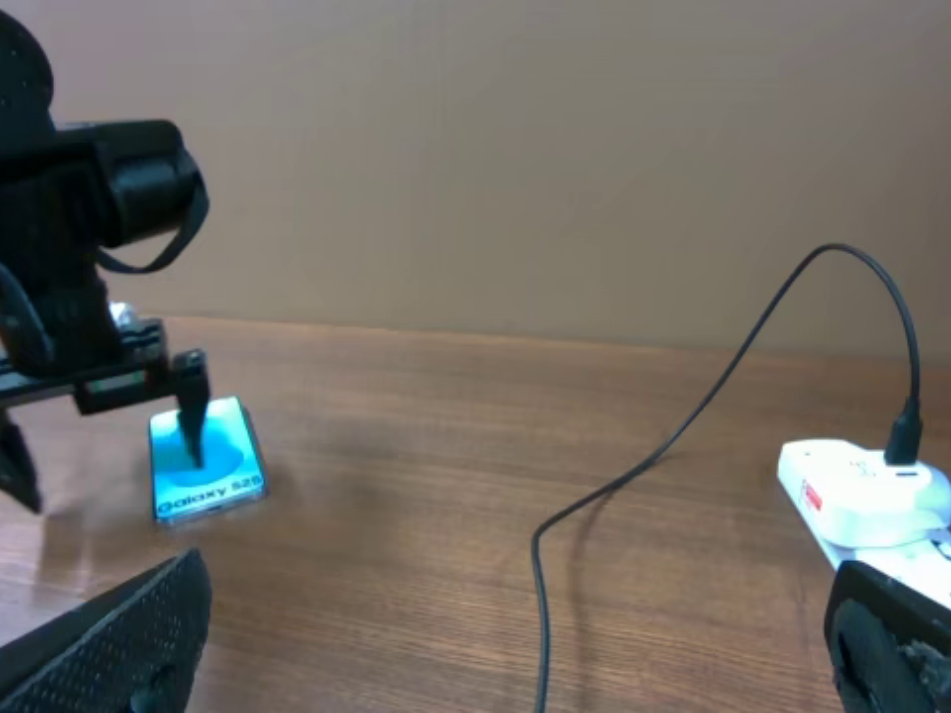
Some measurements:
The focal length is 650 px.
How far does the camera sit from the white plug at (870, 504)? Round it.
I'd estimate 12 in.

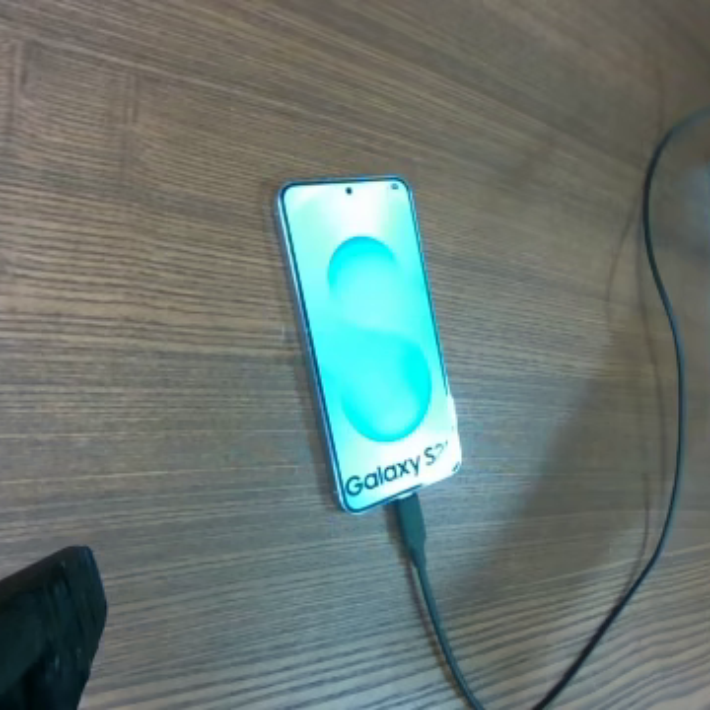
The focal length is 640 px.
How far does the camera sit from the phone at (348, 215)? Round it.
I'd estimate 11 in.

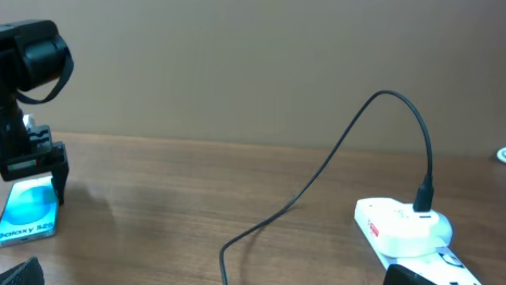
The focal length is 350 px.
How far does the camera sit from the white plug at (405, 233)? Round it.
I'd estimate 12 in.

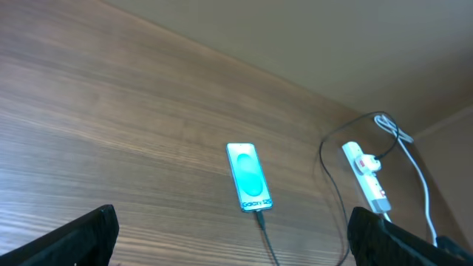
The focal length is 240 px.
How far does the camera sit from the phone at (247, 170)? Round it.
I'd estimate 19 in.

